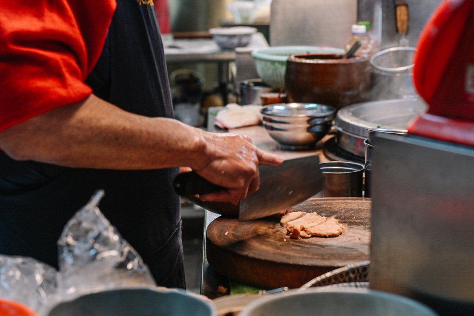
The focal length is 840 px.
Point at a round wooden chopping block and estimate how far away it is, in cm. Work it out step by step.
Position in the image: (284, 253)
Edges: (207, 260), (369, 230)
Span in pixels = sqrt((369 - 207)**2 + (260 - 230)**2) = 165 px
Actual span ~ 32.4 cm
Distance from the camera = focal length * actual span / span in pixels = 840 * 32.4 / 165 = 164.9 cm
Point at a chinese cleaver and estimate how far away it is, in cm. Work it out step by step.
Position in the image: (269, 193)
Edges: (178, 193), (323, 181)
Span in pixels = sqrt((323 - 178)**2 + (193 - 181)**2) = 145 px
Actual span ~ 30.3 cm
Distance from the camera = focal length * actual span / span in pixels = 840 * 30.3 / 145 = 175.5 cm
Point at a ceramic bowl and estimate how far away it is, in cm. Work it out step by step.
Position in the image: (278, 61)
Edges: (256, 68), (341, 50)
Span in pixels = sqrt((341 - 256)**2 + (68 - 50)**2) = 87 px
Actual span ~ 29.9 cm
Distance from the camera = focal length * actual span / span in pixels = 840 * 29.9 / 87 = 288.7 cm
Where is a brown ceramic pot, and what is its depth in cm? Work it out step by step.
Position in the image: (327, 79)
Edges: (285, 77), (370, 81)
Span in pixels = sqrt((370 - 285)**2 + (81 - 77)**2) = 85 px
Actual span ~ 25.8 cm
Distance from the camera = focal length * actual span / span in pixels = 840 * 25.8 / 85 = 255.0 cm
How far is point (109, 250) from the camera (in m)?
1.252
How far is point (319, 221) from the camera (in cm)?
173.7
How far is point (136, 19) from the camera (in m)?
1.701
